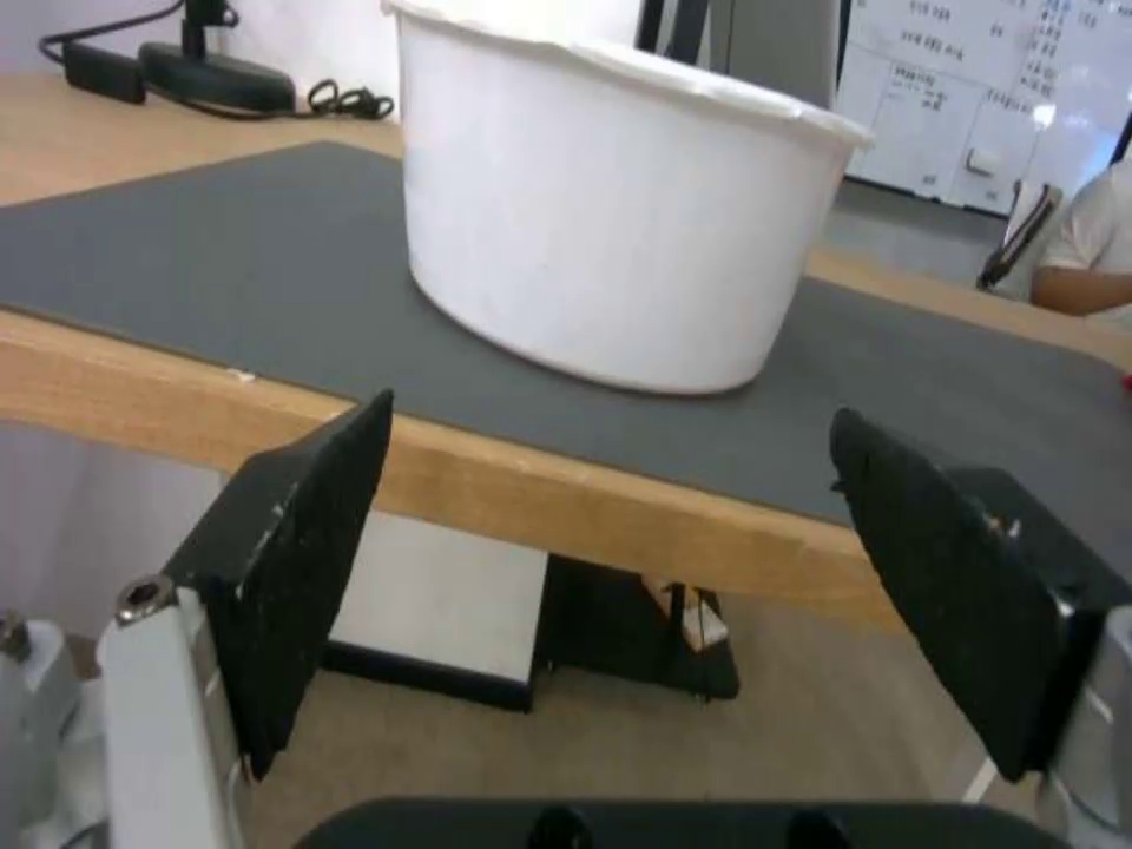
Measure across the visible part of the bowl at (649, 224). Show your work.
True size ≈ 17.7 cm
Endpoints: (403, 134), (799, 279)
Apparent size = √((799 − 403)² + (279 − 134)²) = 422 px
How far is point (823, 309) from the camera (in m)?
0.456
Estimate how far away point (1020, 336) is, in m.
0.570
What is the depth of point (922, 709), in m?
1.383
